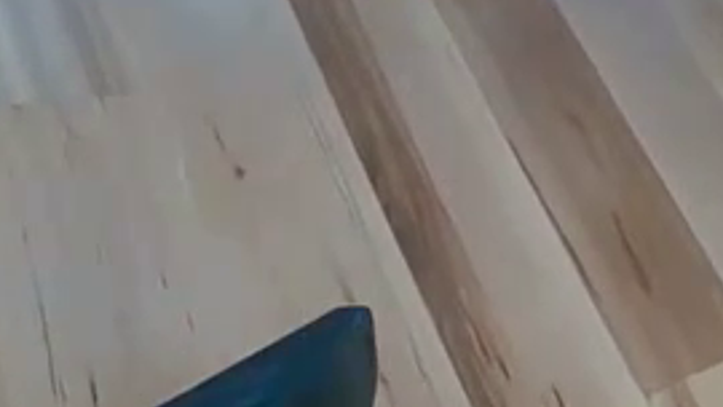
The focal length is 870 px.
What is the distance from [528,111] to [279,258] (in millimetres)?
90

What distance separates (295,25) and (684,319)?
5.38 inches

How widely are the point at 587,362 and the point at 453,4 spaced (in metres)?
0.123

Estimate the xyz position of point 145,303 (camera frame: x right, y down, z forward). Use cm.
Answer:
(-4.5, 2.2, 20.2)

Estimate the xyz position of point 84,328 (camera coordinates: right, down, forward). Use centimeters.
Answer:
(-5.5, 2.6, 19.7)

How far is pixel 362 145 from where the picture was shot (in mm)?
237

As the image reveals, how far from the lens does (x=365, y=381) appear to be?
0.336 feet

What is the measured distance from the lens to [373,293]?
0.700 ft

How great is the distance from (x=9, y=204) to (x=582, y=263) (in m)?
0.136

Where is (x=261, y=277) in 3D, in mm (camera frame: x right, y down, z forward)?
(-22, 17, 211)

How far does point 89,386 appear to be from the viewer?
0.191m

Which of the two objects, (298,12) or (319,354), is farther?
(298,12)

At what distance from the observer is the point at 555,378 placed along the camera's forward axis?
0.210 metres

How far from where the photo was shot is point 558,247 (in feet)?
0.759

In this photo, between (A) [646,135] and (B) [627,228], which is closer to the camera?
(B) [627,228]

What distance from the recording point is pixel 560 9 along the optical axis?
28.4 cm

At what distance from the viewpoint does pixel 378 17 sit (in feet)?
0.866

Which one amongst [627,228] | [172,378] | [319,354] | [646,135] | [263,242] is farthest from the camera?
[646,135]

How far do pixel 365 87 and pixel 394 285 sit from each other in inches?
2.44

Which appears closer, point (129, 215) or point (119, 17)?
point (129, 215)

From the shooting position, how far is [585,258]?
0.231 m

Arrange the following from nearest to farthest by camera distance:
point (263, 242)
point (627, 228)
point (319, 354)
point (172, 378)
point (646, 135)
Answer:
1. point (319, 354)
2. point (172, 378)
3. point (263, 242)
4. point (627, 228)
5. point (646, 135)

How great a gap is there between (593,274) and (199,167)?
104mm
